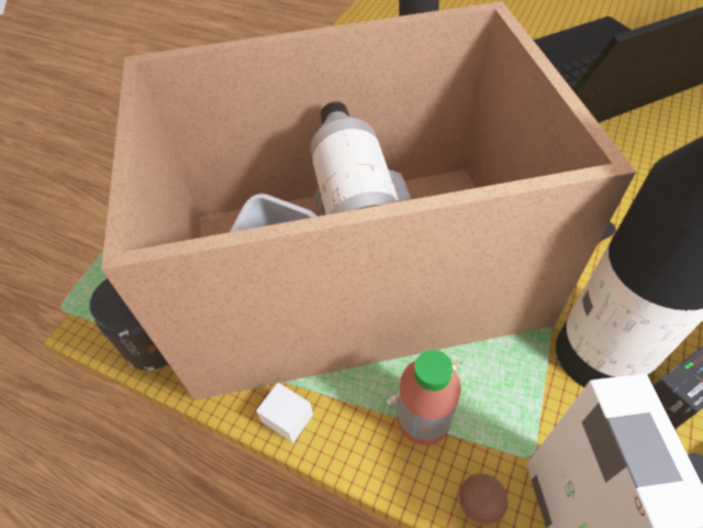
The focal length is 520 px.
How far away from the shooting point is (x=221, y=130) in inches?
22.45

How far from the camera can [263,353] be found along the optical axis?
473 millimetres

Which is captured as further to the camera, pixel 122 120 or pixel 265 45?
pixel 265 45

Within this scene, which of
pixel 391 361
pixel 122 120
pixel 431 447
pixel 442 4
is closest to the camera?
pixel 122 120

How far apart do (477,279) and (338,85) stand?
0.858 feet

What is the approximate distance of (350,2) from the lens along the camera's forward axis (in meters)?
2.387

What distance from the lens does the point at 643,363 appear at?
45.0 centimetres

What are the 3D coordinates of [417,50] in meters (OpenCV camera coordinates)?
(0.069, -0.223, 0.542)

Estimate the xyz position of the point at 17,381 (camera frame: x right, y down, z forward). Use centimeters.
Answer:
(-83.9, 29.3, 130.3)

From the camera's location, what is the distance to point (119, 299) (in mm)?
480

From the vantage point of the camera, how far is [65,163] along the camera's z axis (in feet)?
5.886

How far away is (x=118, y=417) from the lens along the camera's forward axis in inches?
48.61

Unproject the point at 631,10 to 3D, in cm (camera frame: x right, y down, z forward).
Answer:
(50.2, -45.4, 93.2)

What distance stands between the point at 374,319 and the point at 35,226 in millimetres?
1541

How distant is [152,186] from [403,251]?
0.235 metres

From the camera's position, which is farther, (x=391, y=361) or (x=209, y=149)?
(x=209, y=149)

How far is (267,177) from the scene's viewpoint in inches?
25.07

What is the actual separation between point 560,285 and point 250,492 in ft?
2.927

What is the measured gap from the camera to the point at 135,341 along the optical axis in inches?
19.19

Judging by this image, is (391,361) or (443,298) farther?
(391,361)

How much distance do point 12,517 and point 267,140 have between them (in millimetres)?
1061

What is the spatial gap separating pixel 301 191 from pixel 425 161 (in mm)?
165

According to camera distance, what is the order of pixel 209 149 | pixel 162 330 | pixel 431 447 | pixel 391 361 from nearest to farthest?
pixel 162 330
pixel 431 447
pixel 391 361
pixel 209 149
